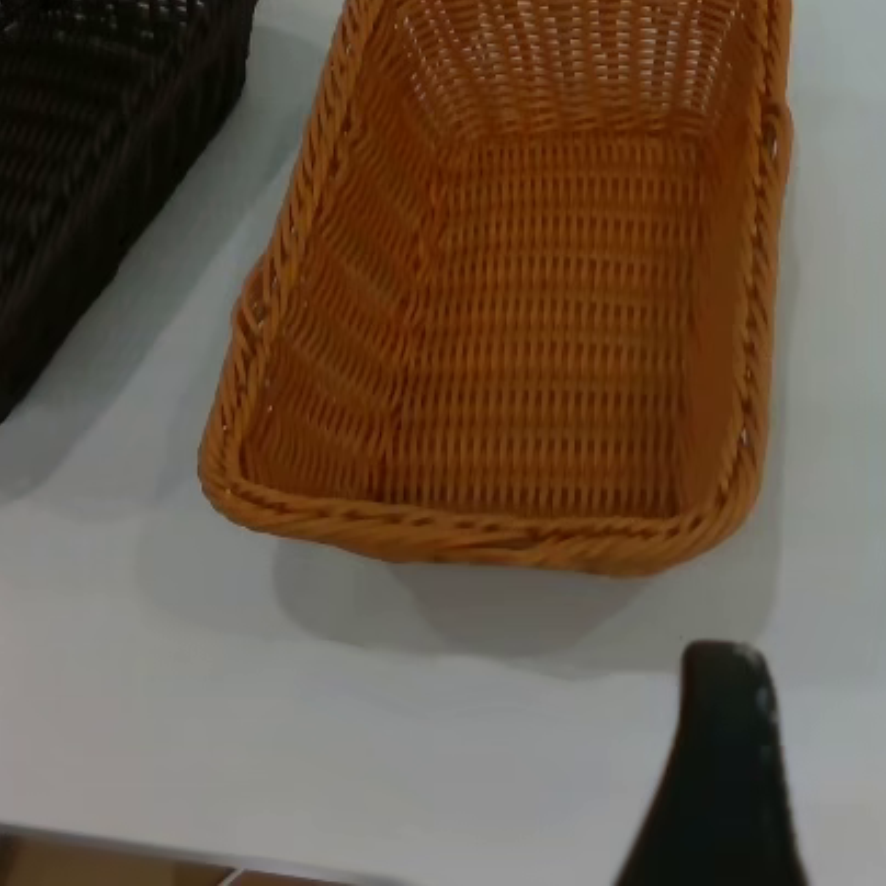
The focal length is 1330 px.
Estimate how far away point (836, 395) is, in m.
0.537
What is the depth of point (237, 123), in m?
0.653
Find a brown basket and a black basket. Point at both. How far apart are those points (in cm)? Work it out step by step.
Brown basket: pixel (520, 273), depth ≈ 57.1 cm
Black basket: pixel (27, 119), depth ≈ 65.1 cm
Difference in the image plane ≈ 25.4 cm
Depth difference = 65.1 - 57.1 = 8.0 cm
Total distance = sqrt(difference in the image plane^2 + depth difference^2) = sqrt(25.4^2 + 8.0^2) = 26.6 cm
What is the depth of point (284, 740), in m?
0.488
